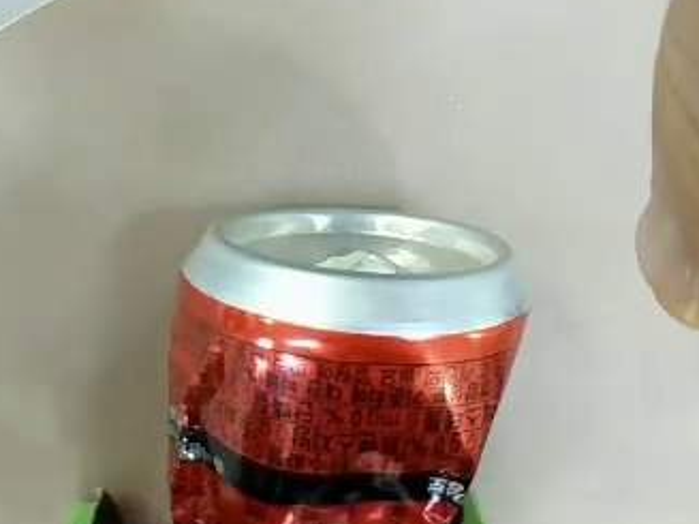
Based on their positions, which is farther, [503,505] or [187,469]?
[503,505]

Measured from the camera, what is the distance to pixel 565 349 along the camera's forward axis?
15.6 cm

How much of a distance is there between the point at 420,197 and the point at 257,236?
39mm

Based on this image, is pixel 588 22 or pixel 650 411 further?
pixel 650 411

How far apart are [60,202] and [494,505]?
110 millimetres

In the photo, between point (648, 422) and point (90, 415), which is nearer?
point (90, 415)

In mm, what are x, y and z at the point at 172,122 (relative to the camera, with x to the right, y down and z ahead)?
(-29, -24, 127)

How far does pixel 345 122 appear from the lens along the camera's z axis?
13.4cm

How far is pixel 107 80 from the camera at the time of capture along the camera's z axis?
0.123m

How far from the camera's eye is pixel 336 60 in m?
0.131

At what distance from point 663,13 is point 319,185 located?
0.078 m

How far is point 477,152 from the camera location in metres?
0.141

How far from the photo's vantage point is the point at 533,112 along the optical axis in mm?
142

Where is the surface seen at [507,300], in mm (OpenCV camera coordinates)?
(21, 5, 101)

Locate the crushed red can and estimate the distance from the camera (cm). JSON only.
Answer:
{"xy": [343, 488], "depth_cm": 9.9}

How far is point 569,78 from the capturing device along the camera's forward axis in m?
0.142

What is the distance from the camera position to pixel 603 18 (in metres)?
0.140

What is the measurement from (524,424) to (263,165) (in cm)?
7.7
